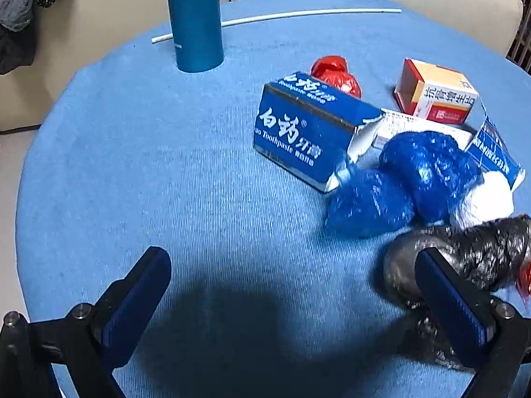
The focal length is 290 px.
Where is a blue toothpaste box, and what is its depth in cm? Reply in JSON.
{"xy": [310, 126], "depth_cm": 20.3}
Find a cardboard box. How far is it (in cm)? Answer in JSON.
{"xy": [430, 91], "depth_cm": 26.0}
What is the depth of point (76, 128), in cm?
25.4
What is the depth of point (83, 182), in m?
0.208
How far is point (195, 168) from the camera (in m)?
0.228
